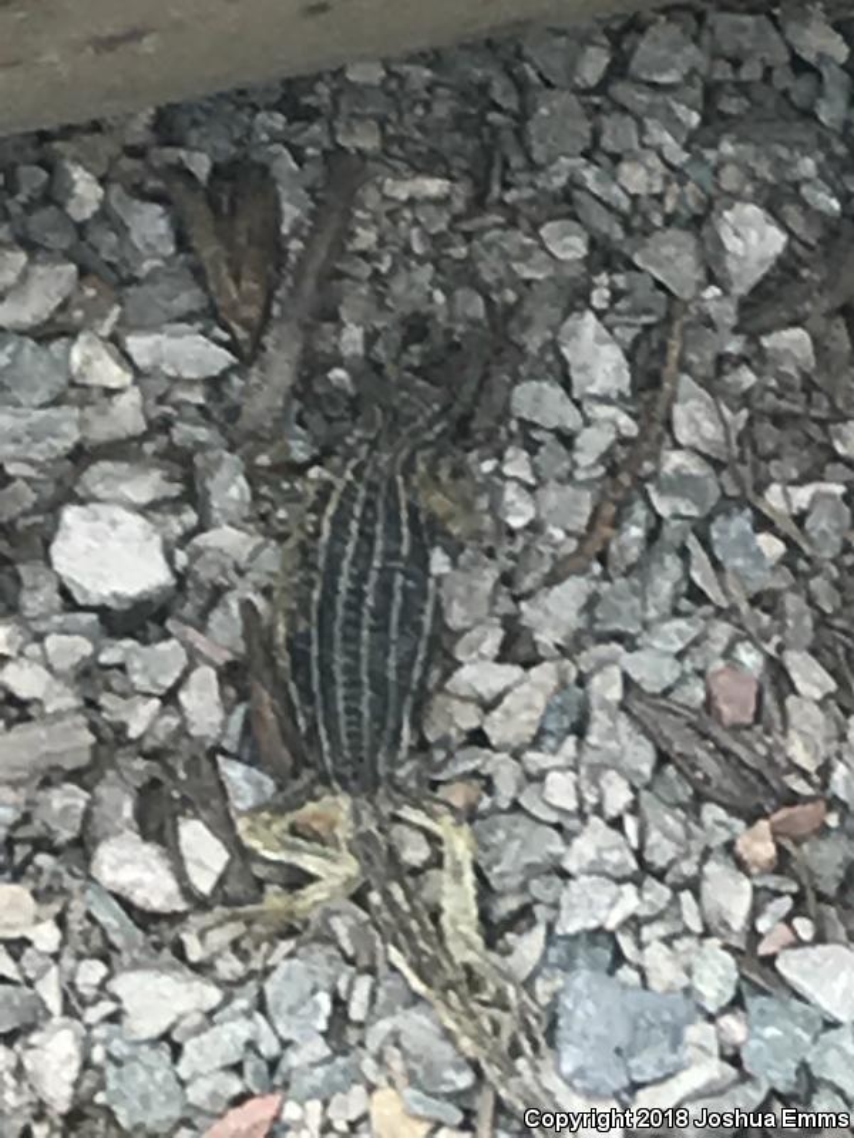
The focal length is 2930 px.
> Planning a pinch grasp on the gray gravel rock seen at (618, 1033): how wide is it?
It measures about 20mm.
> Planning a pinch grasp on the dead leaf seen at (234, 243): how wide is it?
It measures about 14mm.
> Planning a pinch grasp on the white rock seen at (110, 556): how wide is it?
It measures about 20mm.
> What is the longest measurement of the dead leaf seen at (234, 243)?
Roughly 31mm.
